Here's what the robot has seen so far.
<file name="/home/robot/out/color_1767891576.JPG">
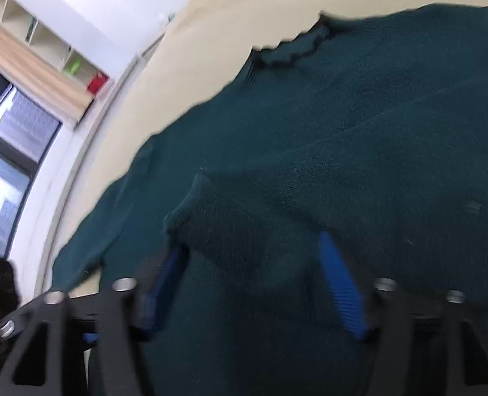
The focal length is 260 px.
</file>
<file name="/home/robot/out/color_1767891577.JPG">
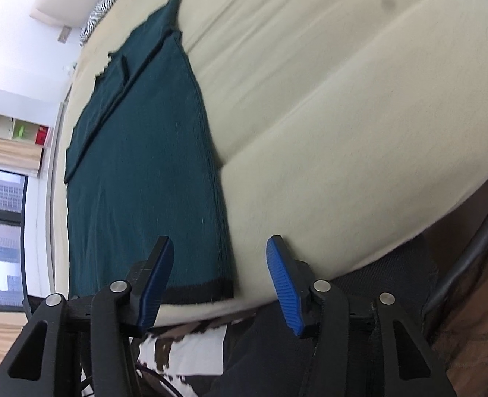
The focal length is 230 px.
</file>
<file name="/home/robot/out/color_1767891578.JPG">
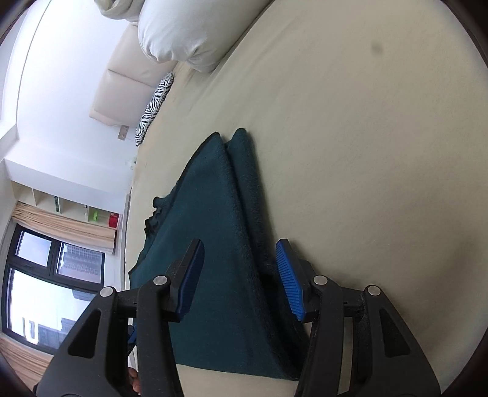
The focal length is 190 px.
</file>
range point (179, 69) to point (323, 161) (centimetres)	112
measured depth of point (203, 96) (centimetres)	32
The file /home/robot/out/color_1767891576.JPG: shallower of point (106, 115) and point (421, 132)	point (421, 132)
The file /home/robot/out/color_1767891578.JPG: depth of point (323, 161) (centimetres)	10
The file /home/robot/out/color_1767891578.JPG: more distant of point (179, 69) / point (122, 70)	point (122, 70)
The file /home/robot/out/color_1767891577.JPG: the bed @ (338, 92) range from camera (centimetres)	14
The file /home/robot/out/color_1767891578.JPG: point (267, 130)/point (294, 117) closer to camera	point (294, 117)
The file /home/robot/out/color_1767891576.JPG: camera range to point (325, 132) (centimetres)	19
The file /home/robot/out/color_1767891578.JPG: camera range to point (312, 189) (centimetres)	11
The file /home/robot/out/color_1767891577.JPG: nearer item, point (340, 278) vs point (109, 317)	point (109, 317)
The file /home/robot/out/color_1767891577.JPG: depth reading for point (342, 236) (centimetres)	13
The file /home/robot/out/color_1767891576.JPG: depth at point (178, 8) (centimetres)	161
